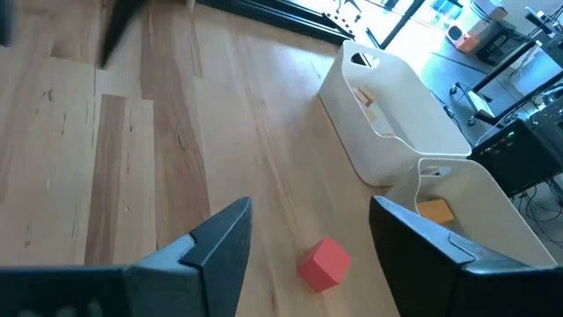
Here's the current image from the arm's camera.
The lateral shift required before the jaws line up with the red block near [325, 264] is 2.1 cm to the right.
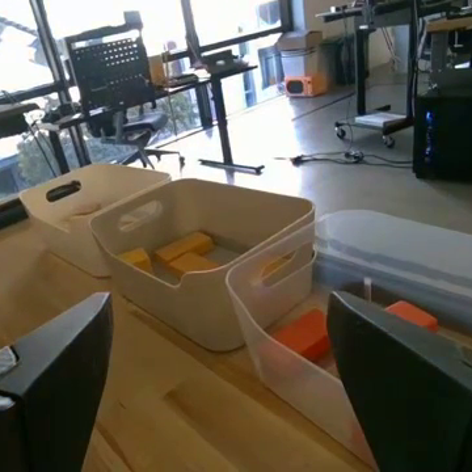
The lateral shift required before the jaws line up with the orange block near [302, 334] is 7.5 cm to the right.
